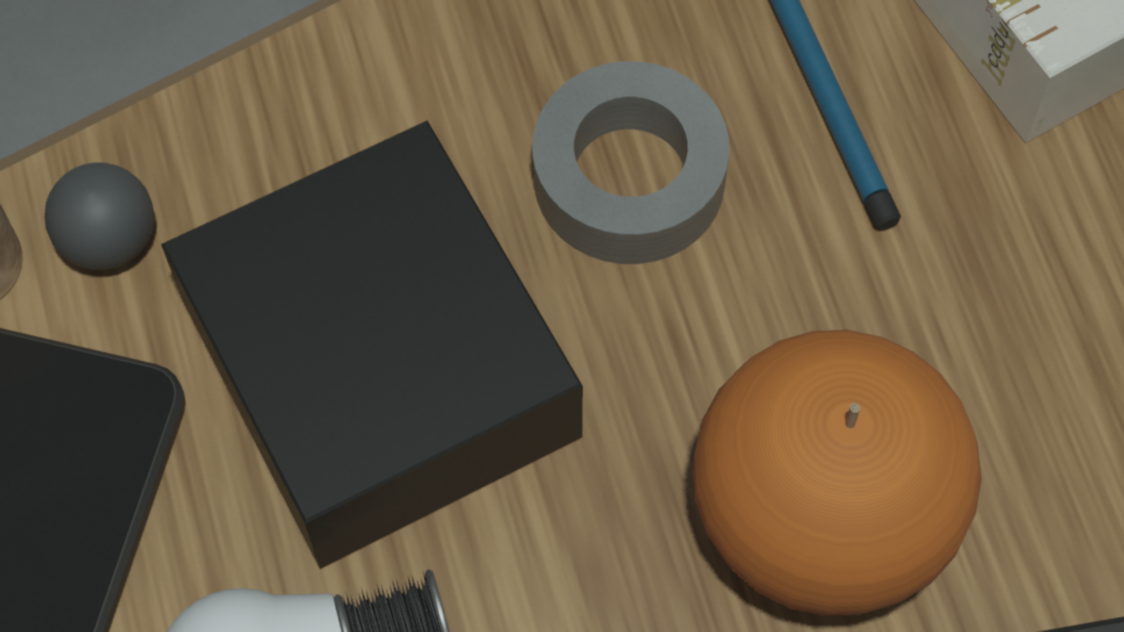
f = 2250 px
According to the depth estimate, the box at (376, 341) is five hundred eighty-six millimetres from the camera.
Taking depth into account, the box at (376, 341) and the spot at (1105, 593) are two hundred three millimetres apart.
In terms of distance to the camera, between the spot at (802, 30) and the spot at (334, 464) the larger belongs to the spot at (802, 30).
